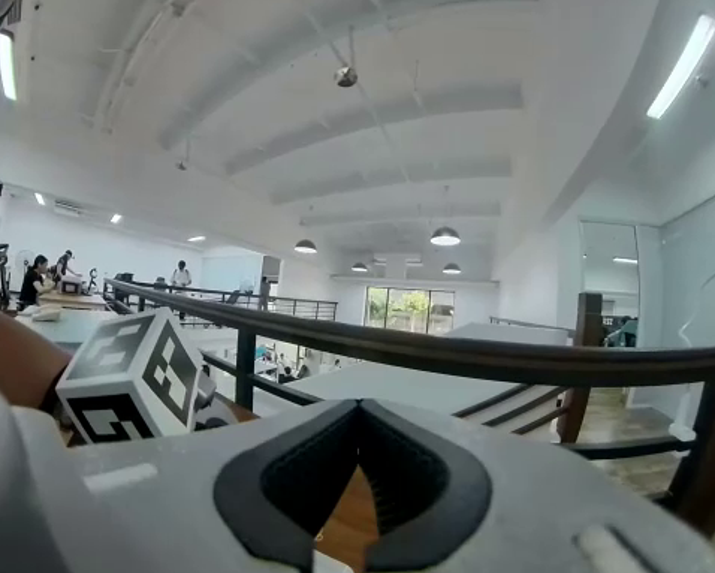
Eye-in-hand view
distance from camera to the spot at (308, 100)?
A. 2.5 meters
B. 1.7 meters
A
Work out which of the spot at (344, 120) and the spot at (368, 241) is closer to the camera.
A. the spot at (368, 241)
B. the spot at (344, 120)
B
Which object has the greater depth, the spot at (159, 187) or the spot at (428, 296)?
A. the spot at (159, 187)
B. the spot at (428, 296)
B
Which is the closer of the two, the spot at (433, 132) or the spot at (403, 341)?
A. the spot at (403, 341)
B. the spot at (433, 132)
A
